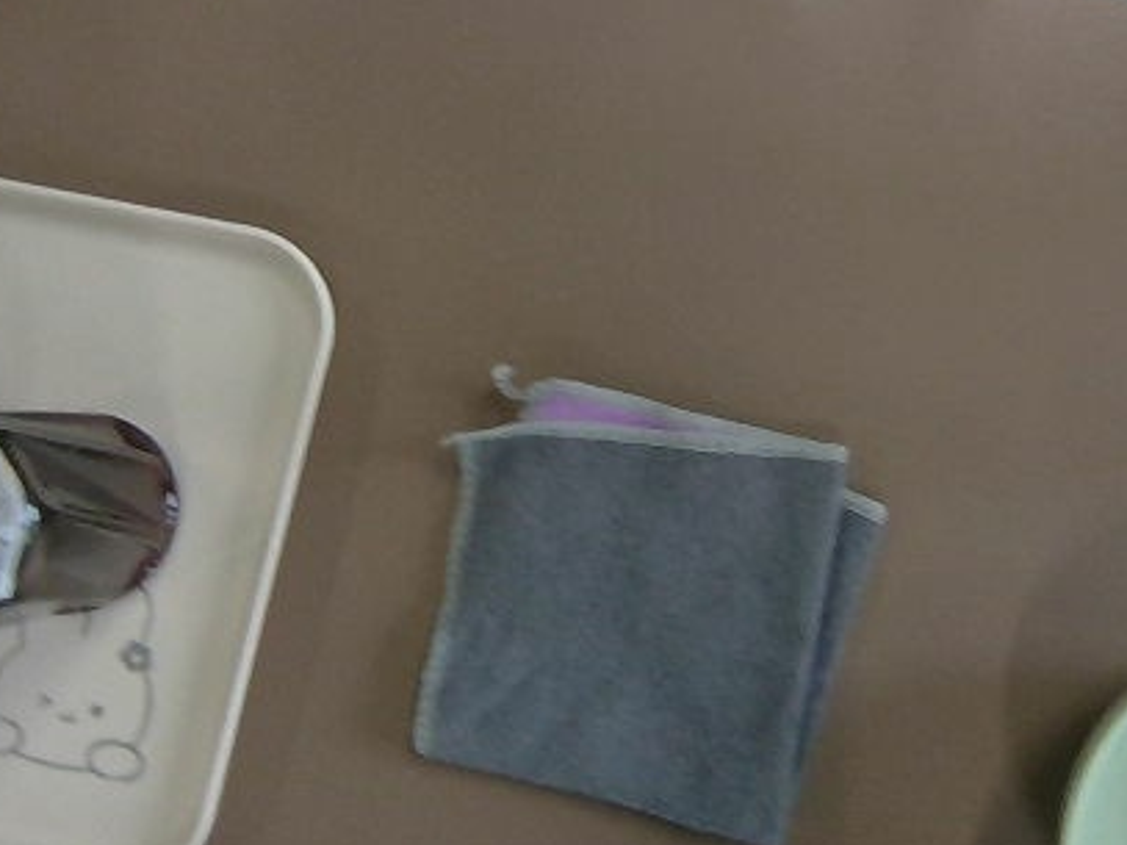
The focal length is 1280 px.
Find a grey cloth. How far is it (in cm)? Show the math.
Pixel: (660, 563)
Edges: (453, 553), (835, 656)
Size in pixels = sqrt((835 - 453)^2 + (656 - 553)^2) = 396 px
Physical size ≈ 12.8 cm
Depth = focal length * physical size / size in pixels = 1280 * 12.8 / 396 = 41.4 cm
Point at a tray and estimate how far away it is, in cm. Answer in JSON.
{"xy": [37, 757], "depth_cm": 40.8}
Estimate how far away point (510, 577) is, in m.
0.415
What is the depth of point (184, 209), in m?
0.420
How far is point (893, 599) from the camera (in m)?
0.418
